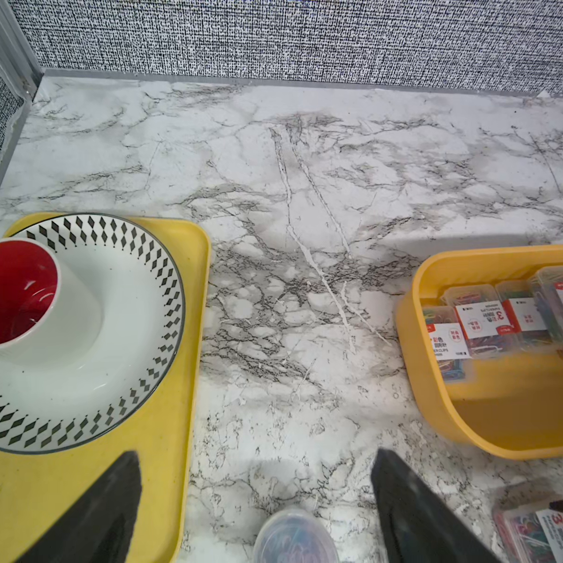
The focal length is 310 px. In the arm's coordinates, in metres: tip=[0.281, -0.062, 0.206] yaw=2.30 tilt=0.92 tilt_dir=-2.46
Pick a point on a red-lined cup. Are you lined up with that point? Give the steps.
Red-lined cup: at (2, 292)
Spot straight below the gripper: (238, 453)
Error right in the picture ≈ -0.195 m
Error up in the picture ≈ 0.112 m
Picture right, in the arm's axes = (cos(yaw), sin(yaw)) = (cos(2.30), sin(2.30)) = (-0.666, 0.746)
Picture up, in the arm's axes = (-sin(yaw), cos(yaw)) = (-0.746, -0.666)
Move = error right * picture right + error up * picture up = -0.195 * (-0.666, 0.746) + 0.112 * (-0.746, -0.666) = (0.046, -0.220) m
Target = tip + move = (0.281, -0.062) + (0.046, -0.220) = (0.327, -0.282) m
Distance to move = sqrt(0.046^2 + (-0.220)^2) = 0.225 m
Lined up (within 0.02 m)? 0.225 >= 0.02, so no
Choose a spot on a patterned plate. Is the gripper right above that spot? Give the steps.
Patterned plate: at (124, 381)
Spot straight below the gripper: (238, 453)
Error right in the picture ≈ -0.102 m
Error up in the picture ≈ 0.054 m
Picture right, in the arm's axes = (cos(yaw), sin(yaw)) = (cos(2.30), sin(2.30)) = (-0.666, 0.746)
Picture up, in the arm's axes = (-sin(yaw), cos(yaw)) = (-0.746, -0.666)
Move = error right * picture right + error up * picture up = -0.102 * (-0.666, 0.746) + 0.054 * (-0.746, -0.666) = (0.028, -0.112) m
Target = tip + move = (0.281, -0.062) + (0.028, -0.112) = (0.309, -0.174) m
Distance to move = sqrt(0.028^2 + (-0.112)^2) = 0.115 m
Lined up (within 0.02 m)? 0.115 >= 0.02, so no
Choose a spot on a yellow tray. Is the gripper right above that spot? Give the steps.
Yellow tray: at (11, 486)
Spot straight below the gripper: (238, 453)
Error right in the picture ≈ -0.182 m
Error up in the picture ≈ -0.022 m
Picture right, in the arm's axes = (cos(yaw), sin(yaw)) = (cos(2.30), sin(2.30)) = (-0.666, 0.746)
Picture up, in the arm's axes = (-sin(yaw), cos(yaw)) = (-0.746, -0.666)
Move = error right * picture right + error up * picture up = -0.182 * (-0.666, 0.746) + (-0.022) * (-0.746, -0.666) = (0.138, -0.121) m
Target = tip + move = (0.281, -0.062) + (0.138, -0.121) = (0.419, -0.183) m
Distance to move = sqrt(0.138^2 + (-0.121)^2) = 0.184 m
Lined up (within 0.02 m)? 0.184 >= 0.02, so no
